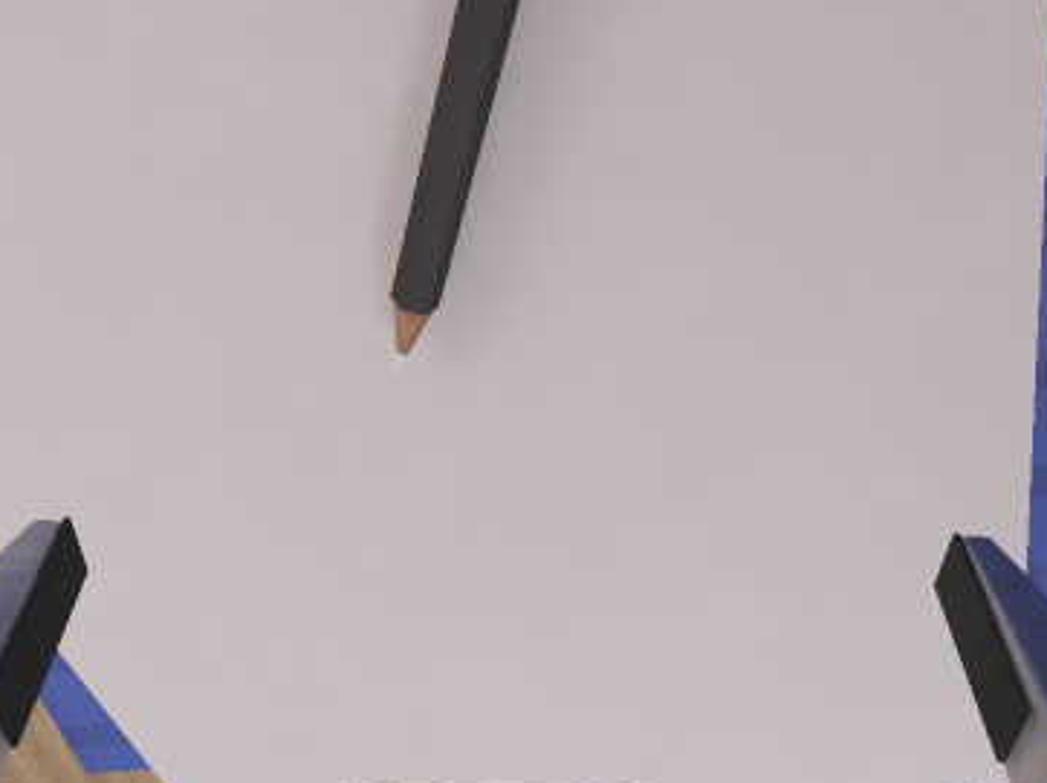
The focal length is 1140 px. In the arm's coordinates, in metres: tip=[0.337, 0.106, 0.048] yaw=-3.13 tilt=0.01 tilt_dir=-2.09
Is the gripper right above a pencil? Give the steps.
Pencil: at (478, 41)
Where the gripper would land: (517, 105)
Error right in the image ≈ -0.007 m
Error up in the image ≈ 0.015 m
Image right, in the arm's axes = (cos(yaw), sin(yaw)) = (cos(-3.13), sin(-3.13)) = (-1.000, -0.012)
Image up, in the arm's axes = (-sin(yaw), cos(yaw)) = (0.012, -1.000)
Move = error right · image right + error up · image up = -0.007 · (-1.000, -0.012) + 0.015 · (0.012, -1.000) = (0.007, -0.015) m
Goal = tip + move = (0.337, 0.106) + (0.007, -0.015) = (0.344, 0.091) m
Distance to move = √(0.007² + (-0.015)²) = 0.017 m
Lined up (within 0.02 m)? 0.017 < 0.02, so yes
